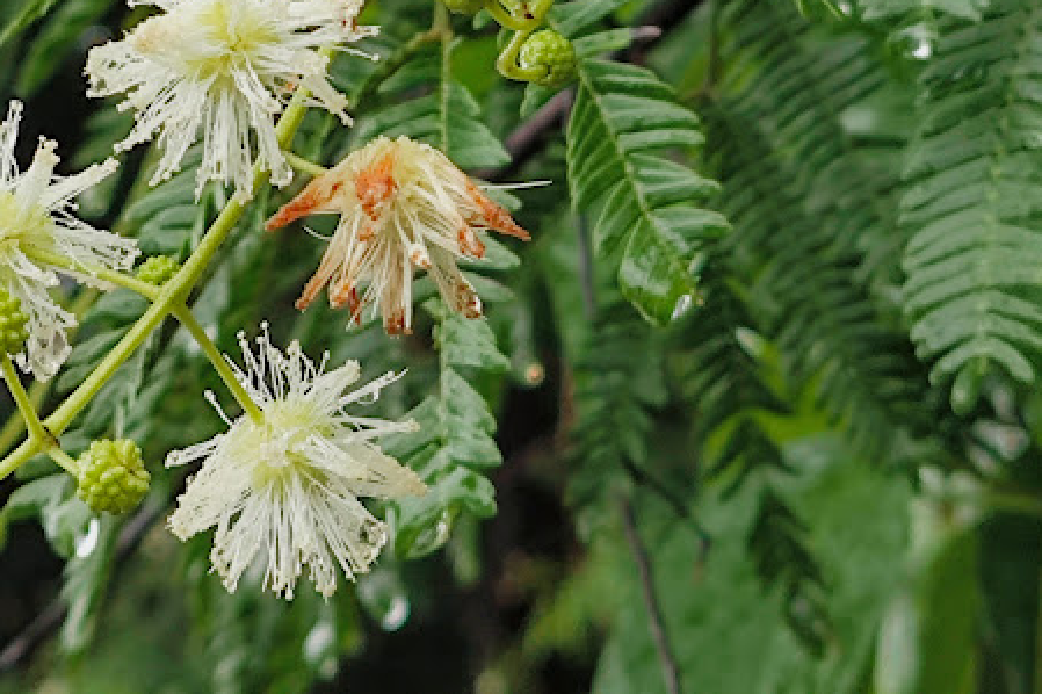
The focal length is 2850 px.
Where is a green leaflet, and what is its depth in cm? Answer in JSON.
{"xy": [641, 186], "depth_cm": 22.4}
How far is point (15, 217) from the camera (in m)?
0.226
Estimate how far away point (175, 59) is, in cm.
21.6
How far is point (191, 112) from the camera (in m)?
0.218
